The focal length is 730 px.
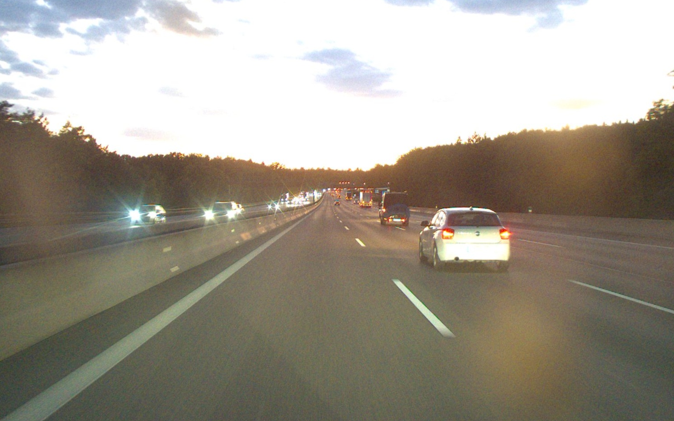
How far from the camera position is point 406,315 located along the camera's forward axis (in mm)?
9755

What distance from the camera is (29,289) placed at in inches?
317

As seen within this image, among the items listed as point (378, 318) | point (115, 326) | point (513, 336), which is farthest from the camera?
point (378, 318)

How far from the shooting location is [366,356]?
7.19 metres

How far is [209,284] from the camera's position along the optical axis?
528 inches

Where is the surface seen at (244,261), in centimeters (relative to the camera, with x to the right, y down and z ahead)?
(-233, 122, 1834)

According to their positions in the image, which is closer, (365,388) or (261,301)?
(365,388)

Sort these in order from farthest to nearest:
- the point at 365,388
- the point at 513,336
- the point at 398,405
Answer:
the point at 513,336, the point at 365,388, the point at 398,405

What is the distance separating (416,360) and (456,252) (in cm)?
856

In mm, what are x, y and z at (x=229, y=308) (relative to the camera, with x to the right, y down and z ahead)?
(-1521, 1328, 10294)

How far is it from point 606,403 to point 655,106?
6822 centimetres

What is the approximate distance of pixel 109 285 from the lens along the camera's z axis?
1080 cm

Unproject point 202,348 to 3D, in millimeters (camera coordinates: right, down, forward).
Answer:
(-1386, 1355, 7502)

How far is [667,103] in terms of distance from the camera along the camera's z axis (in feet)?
217

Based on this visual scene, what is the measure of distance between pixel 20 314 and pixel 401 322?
14.5 ft

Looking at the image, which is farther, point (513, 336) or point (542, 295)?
point (542, 295)

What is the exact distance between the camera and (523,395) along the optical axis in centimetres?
580

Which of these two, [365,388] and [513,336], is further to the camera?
[513,336]

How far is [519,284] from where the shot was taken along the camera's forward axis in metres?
13.6

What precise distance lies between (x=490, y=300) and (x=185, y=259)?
778 centimetres

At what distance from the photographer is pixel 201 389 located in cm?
591

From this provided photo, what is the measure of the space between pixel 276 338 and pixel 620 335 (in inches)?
155

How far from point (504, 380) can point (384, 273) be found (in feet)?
30.1
